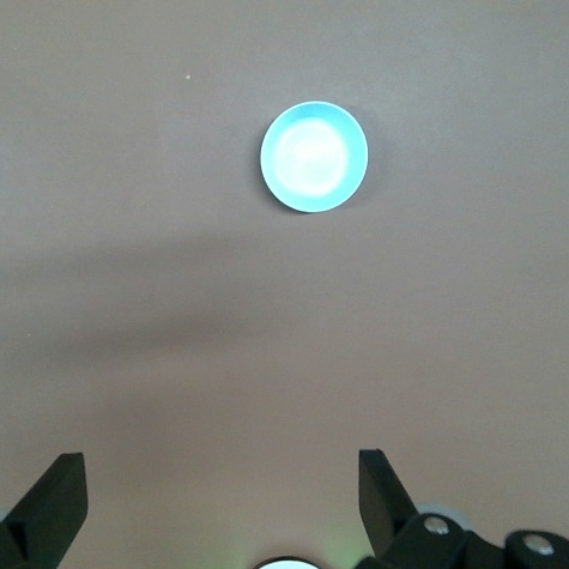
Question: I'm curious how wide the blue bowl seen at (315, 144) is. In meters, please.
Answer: Somewhere near 0.122 meters.

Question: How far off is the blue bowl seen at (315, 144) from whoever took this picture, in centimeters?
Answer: Estimated at 55.1 centimeters.

